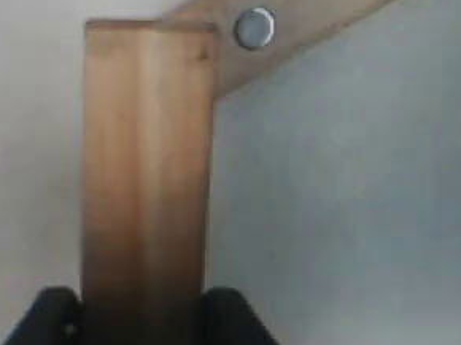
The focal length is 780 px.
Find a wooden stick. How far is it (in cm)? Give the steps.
Position in the image: (148, 73)
Endpoints: (82, 288), (200, 290)
Span in pixels = sqrt((200 - 82)^2 + (290 - 288)^2) = 118 px
True span ≈ 1.6 cm
Depth = focal length * true span / span in pixels = 780 * 1.6 / 118 = 10.6 cm
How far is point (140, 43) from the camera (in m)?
0.097
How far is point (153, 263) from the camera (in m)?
0.103
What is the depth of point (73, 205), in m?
0.154
